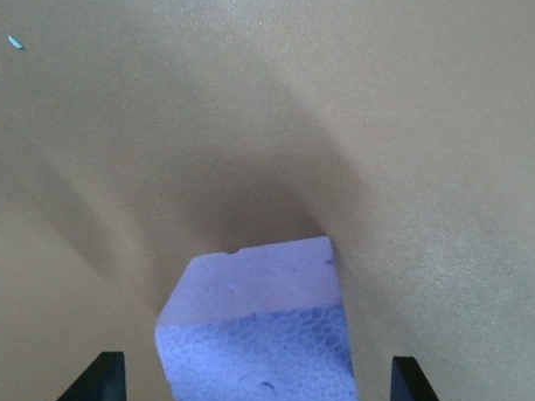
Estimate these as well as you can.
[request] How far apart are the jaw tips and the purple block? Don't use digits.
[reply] Four centimetres
